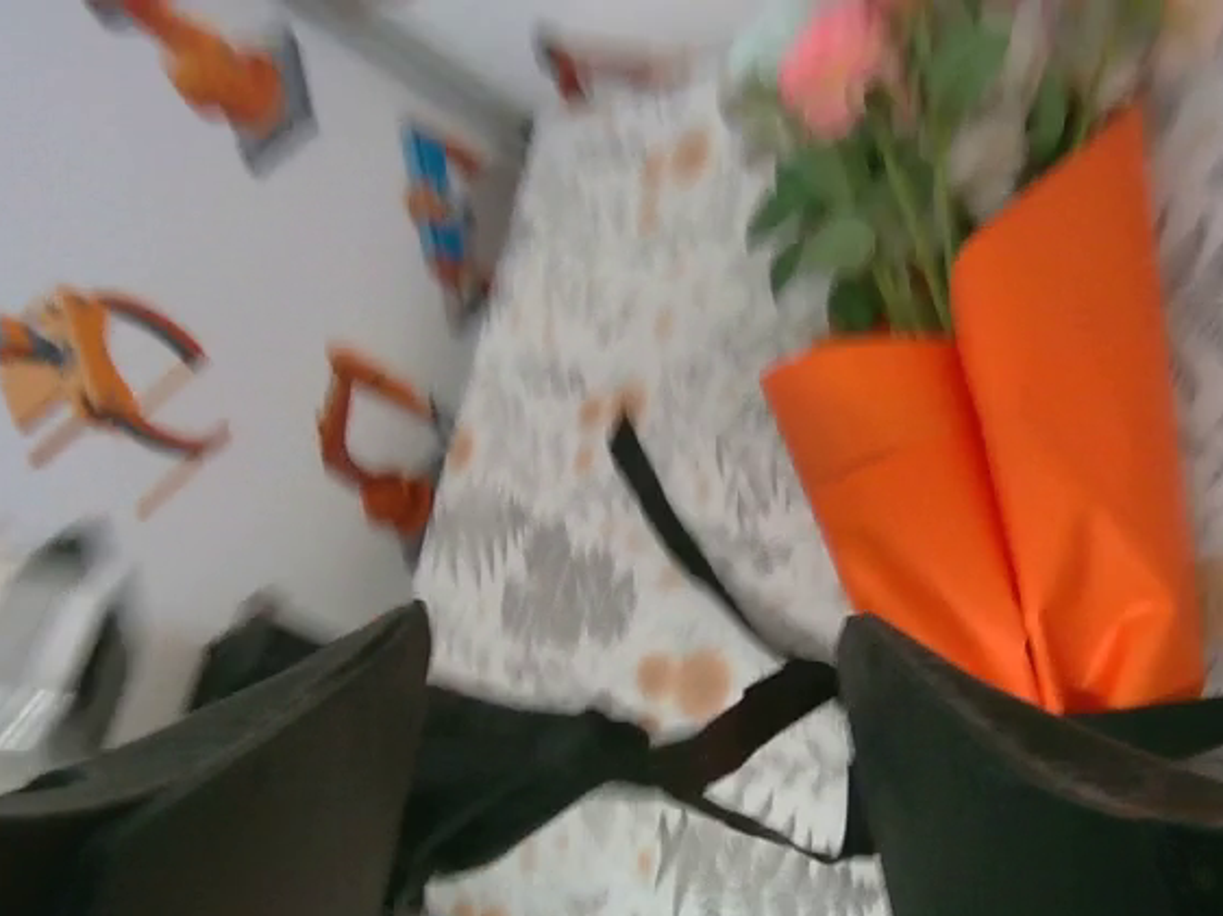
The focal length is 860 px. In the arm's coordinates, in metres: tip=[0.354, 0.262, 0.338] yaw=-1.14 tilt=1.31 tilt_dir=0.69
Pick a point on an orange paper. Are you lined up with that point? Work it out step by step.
Orange paper: at (993, 479)
Spot straight below the gripper: (1144, 741)
Offset right in the picture ≈ -0.020 m
Offset up in the picture ≈ 0.104 m
Picture right, in the arm's axes = (cos(yaw), sin(yaw)) = (cos(-1.14), sin(-1.14)) = (0.418, -0.909)
Picture up, in the arm's axes = (-sin(yaw), cos(yaw)) = (0.909, 0.418)
Move = offset right * picture right + offset up * picture up = -0.020 * (0.418, -0.909) + 0.104 * (0.909, 0.418) = (0.086, 0.062) m
New position = tip + move = (0.354, 0.262) + (0.086, 0.062) = (0.440, 0.324) m
Length of the move = sqrt(0.086^2 + 0.062^2) = 0.106 m
Lined up (within 0.02 m)? 0.106 >= 0.02, so no
